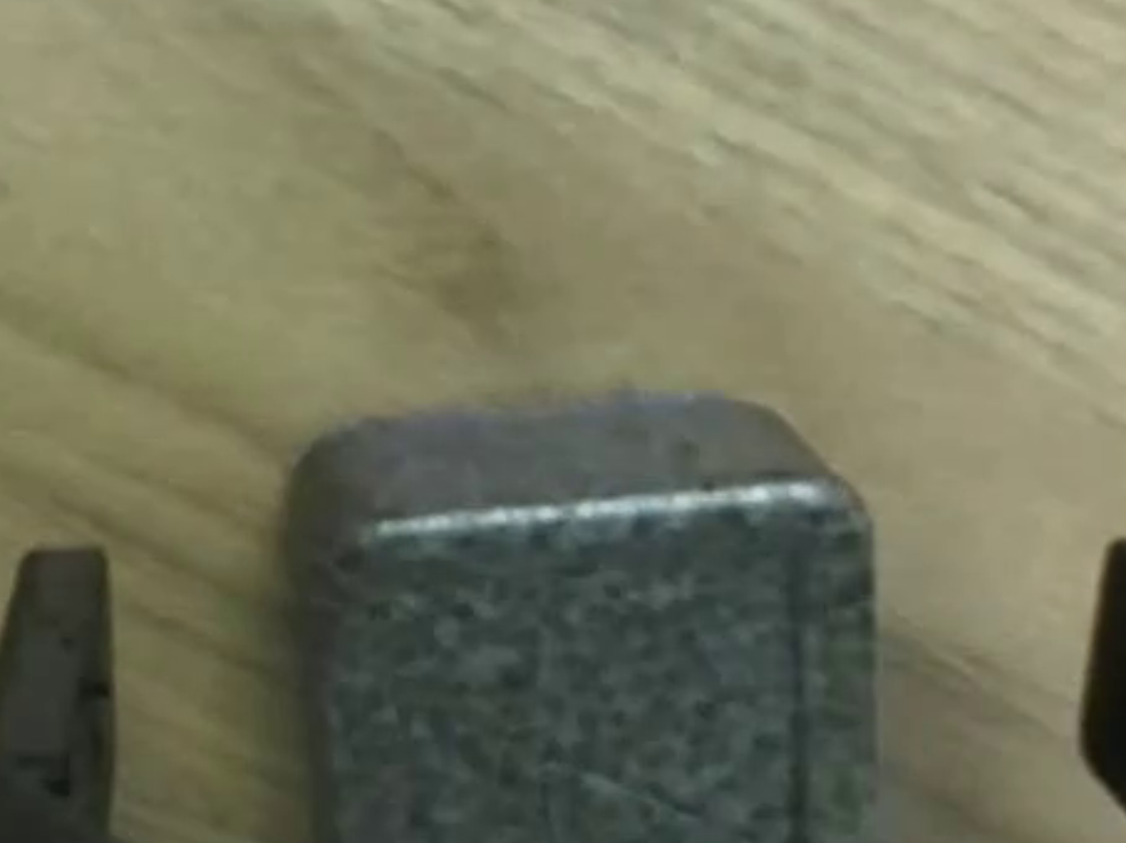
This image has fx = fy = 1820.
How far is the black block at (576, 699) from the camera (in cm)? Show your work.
Actual size ≈ 5.5 cm
Opposite edges: (297, 708), (873, 690)
Size in pixels = sqrt((873 - 297)^2 + (708 - 690)^2) = 576 px
Distance from the camera = focal length * actual size / size in pixels = 1820 * 5.5 / 576 = 17.4 cm
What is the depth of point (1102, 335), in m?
0.189
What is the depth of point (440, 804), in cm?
17.5
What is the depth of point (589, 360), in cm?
18.9
